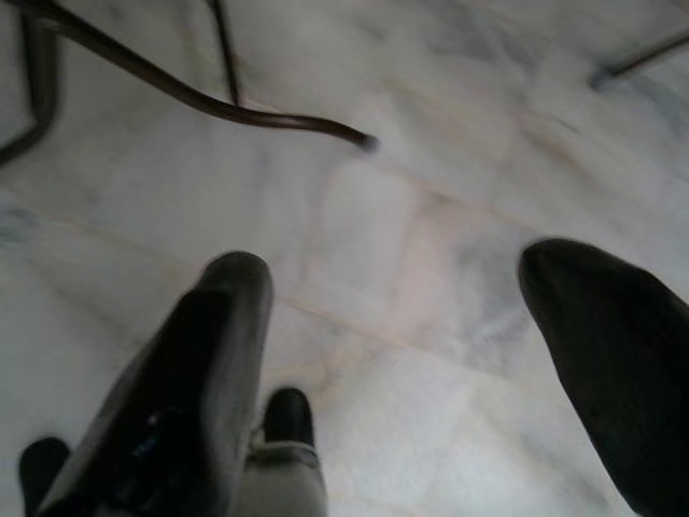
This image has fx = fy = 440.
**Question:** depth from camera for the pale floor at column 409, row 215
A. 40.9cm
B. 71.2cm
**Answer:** B

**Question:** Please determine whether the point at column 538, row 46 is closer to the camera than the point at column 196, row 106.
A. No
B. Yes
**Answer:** A

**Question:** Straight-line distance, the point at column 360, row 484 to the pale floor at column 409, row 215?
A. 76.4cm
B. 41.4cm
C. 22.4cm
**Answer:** B

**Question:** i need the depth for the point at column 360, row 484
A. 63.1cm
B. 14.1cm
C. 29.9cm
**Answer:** A

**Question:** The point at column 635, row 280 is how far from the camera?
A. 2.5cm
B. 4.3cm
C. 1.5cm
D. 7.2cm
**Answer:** D

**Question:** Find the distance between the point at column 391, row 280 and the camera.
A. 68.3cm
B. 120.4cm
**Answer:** A

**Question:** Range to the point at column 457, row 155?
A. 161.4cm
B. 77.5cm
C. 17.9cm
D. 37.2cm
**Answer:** B

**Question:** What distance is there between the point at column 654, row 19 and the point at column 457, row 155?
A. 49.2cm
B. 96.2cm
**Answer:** A

